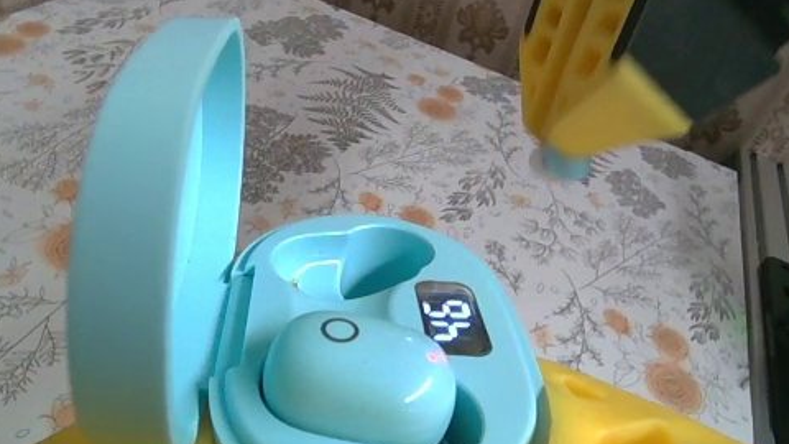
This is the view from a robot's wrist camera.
Input: How long is the earbud at pixel (360, 379)?
Output: 20 mm.
Input: What's the length of the vector from the small display at pixel (451, 316) to the teal charging case at pixel (155, 165)?
Output: 47 mm.
Input: Looking at the earbud at pixel (360, 379), how wide is it?
Output: 13 mm.
